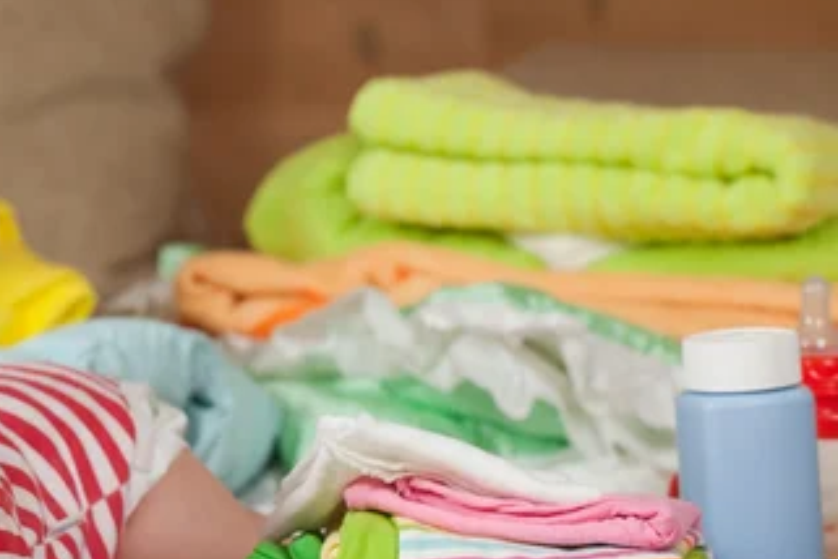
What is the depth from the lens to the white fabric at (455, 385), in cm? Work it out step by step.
Edge pixels: (238, 356), (678, 382)
True span across the line of sight: about 19.5 cm
Span in the image = sqrt((678 - 238)^2 + (382 - 356)^2) = 441 px
Focal length: about 4600 px
Depth = focal length * true span / span in the image = 4600 * 19.5 / 441 = 203.4 cm
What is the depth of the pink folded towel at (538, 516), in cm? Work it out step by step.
Edge pixels: (343, 498), (699, 530)
True span across the line of sight: about 13.2 cm
Span in the image = sqrt((699 - 343)^2 + (530 - 498)^2) = 357 px
Depth = focal length * true span / span in the image = 4600 * 13.2 / 357 = 170.1 cm
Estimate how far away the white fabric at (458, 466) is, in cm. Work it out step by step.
Edge pixels: (265, 533), (598, 493)
True span across the line of sight: about 12.5 cm
Span in the image = sqrt((598 - 265)^2 + (533 - 493)^2) = 335 px
Depth = focal length * true span / span in the image = 4600 * 12.5 / 335 = 171.6 cm
